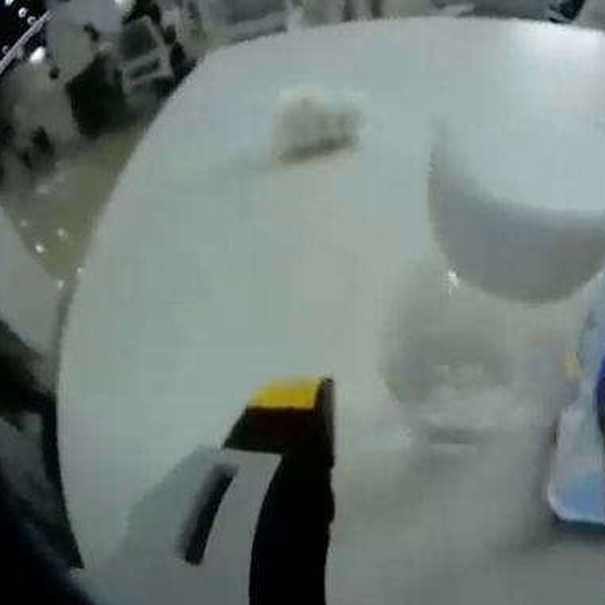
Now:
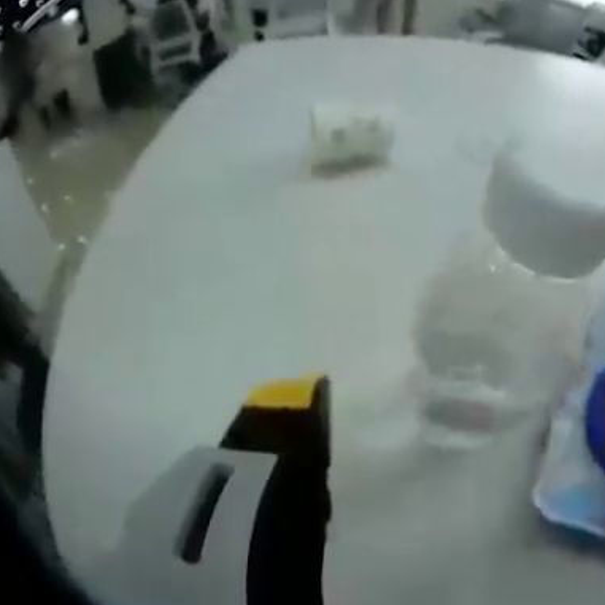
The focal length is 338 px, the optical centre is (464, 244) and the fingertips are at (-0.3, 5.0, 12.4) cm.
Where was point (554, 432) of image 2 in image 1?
[564, 424]
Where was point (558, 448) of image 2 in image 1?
[569, 440]
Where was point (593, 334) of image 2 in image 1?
[595, 311]
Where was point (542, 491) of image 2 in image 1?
[555, 487]
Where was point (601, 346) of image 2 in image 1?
out of view
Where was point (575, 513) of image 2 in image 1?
[591, 508]
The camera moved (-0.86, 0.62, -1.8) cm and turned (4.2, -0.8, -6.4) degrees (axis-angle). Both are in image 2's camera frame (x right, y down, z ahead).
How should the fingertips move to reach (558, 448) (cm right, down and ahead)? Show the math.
In image 1: (569, 440)
Lens distortion: large, but it mostly cancels out here
Corrected for the turn = (569, 440) rotated by (-4.2, 0.8, 6.4) degrees = (554, 487)
Disparity in y = 487 - 448 = 39 px
Pixels from centre = 487 - 244 = 243 px
Depth = (focal length · move down - pixels from centre · move ahead) / disparity = (338 · 0.62 - 243 · (-1.8)) / 39 = (209.56 - (-437.4)) / 39 = 646.96 / 39 = 16.6 cm
Right of the camera ≈ 5.5 cm
Down from the camera ≈ 11.9 cm
Offset = (right, down, depth) - fingertips = (5.5, 11.9, 16.6) - (-0.3, 5.0, 12.4) = (5.8, 6.9, 4.2) cm
Would the fingertips close on that exact spot? no
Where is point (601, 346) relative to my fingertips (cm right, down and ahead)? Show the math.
In image 1: out of view, so can't triangulate
Depth by eye ≈ 22.2 cm
Right of the camera ≈ 9.9 cm
Down from the camera ≈ 7.4 cm
Offset = (right, down, depth) - fingertips = (9.9, 7.4, 22.2) - (-0.3, 5.0, 12.4) = (10.2, 2.4, 9.8) cm
Would the fingertips close on that exact spot? no
